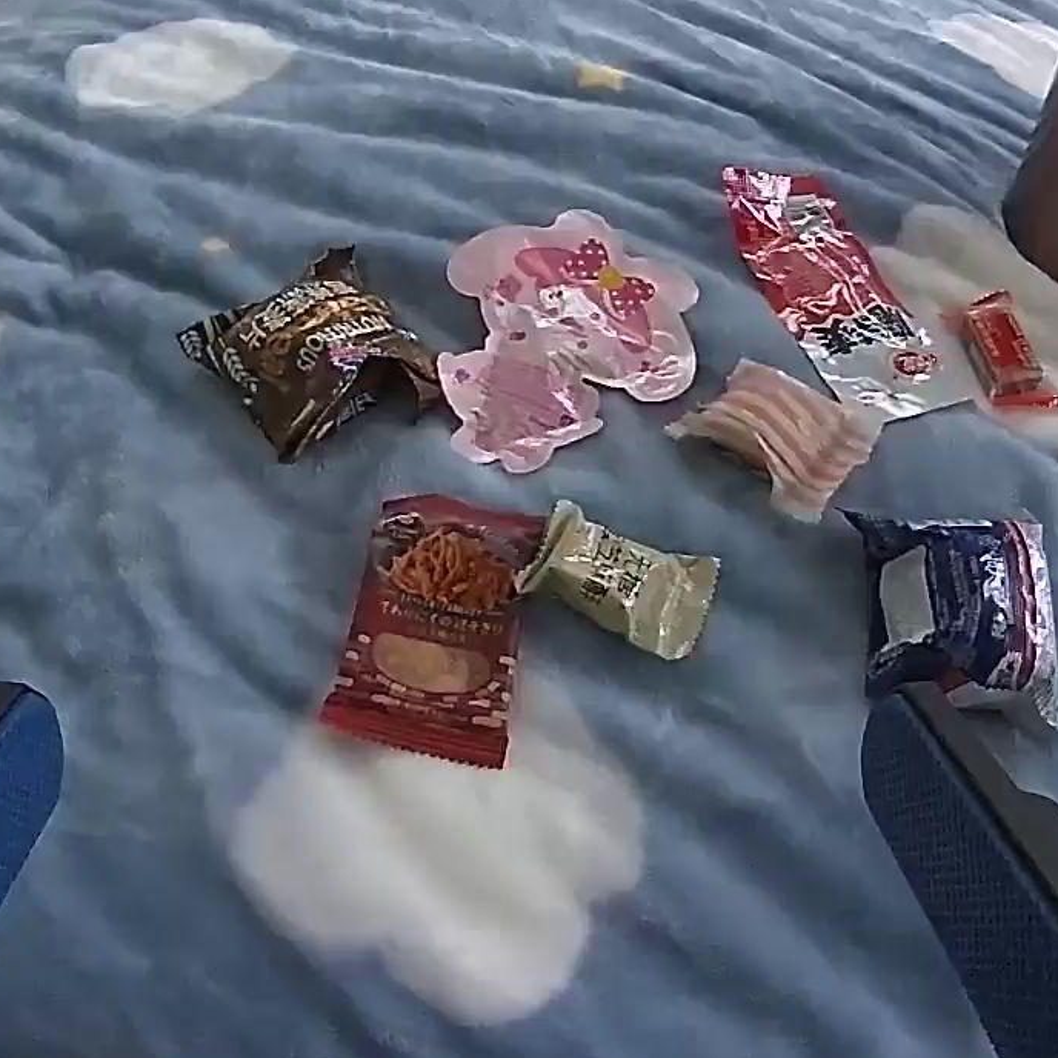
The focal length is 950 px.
If the image's left-right axis were kept as is, which side of the beige pack near (631, 577) would the blue-white pack near (968, 612) be on: right or left?

right

A scanner reads this picture one horizontal line at a time, beginning with the bottom line. Which of the red noodle pack near (435, 637) or the pink character pack near (566, 336) does it reach first?

the red noodle pack

Which is horizontally closer to the image's right edge, the pink character pack near (566, 336) or the long red pack near (837, 288)?

the long red pack

If you read the photo like a line of Hebrew text, does the blue-white pack near (968, 612) come before or after the middle?

before

Of the long red pack near (837, 288) or the small red candy near (1009, 346), which one would someone be wrong to call the one on the right in this photo?

the long red pack

To push the small red candy near (1009, 346) off the nearer of the photo's left and right edges, which side of it do I poke, left or right?

left

